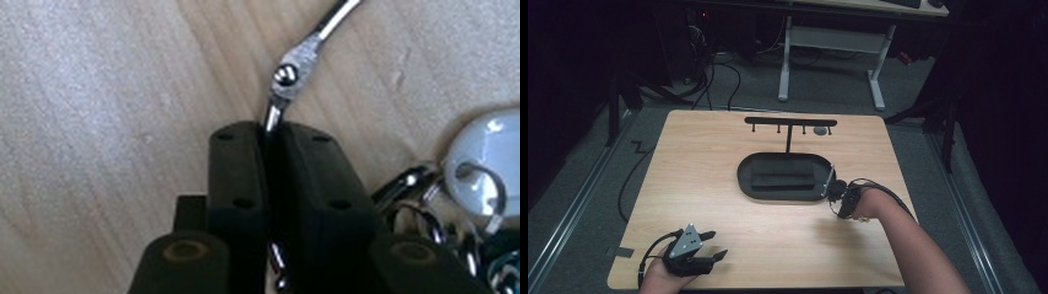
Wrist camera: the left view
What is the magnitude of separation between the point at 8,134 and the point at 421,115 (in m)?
0.08

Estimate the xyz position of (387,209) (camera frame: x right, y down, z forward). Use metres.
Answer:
(0.024, 0.012, 0.104)

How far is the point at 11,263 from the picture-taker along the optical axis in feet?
0.37

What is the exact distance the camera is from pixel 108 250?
11.2 cm

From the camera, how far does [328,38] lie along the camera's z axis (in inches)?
3.87

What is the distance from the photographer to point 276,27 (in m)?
0.10

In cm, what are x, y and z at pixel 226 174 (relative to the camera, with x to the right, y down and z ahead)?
(-0.5, 0.4, 7.9)

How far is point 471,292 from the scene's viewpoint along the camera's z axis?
6.2 centimetres

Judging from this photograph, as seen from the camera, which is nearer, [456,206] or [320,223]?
[320,223]

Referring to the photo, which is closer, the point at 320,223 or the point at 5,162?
the point at 320,223

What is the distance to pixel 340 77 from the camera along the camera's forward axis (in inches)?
4.02

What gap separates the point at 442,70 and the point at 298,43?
0.091 ft

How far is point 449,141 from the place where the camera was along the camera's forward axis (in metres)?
0.11

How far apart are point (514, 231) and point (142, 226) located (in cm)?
7.6

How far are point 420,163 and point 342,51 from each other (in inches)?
1.09

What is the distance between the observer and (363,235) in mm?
71

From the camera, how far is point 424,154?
0.11m

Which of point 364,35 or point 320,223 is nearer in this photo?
point 320,223

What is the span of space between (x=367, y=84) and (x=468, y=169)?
0.084 ft

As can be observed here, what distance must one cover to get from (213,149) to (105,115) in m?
0.03

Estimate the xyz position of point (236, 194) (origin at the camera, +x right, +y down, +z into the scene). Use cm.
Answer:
(-0.3, 0.6, 7.4)
